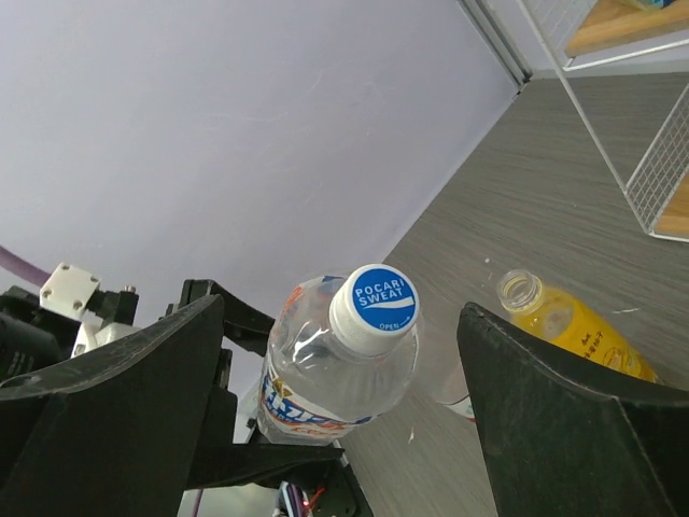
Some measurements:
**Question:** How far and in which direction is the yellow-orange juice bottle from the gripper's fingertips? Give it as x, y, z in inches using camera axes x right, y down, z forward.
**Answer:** 5.4, 0.7, 5.5

